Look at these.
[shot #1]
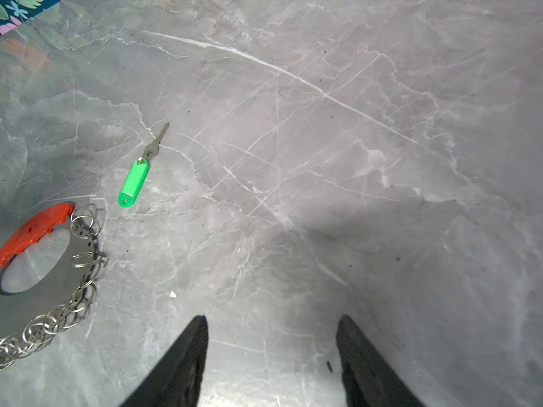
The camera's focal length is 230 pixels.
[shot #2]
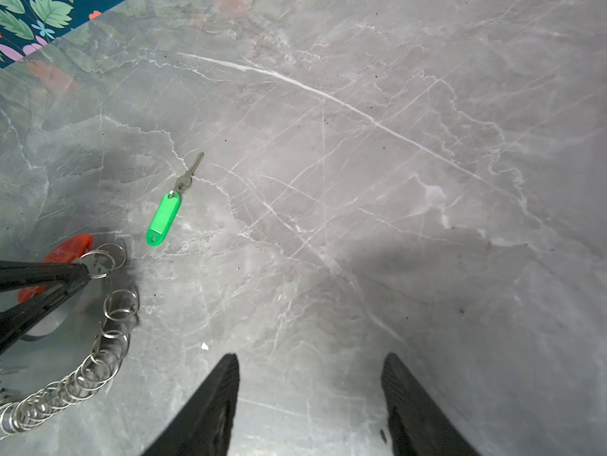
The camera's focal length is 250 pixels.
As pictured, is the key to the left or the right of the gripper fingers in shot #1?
left
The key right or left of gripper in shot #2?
left
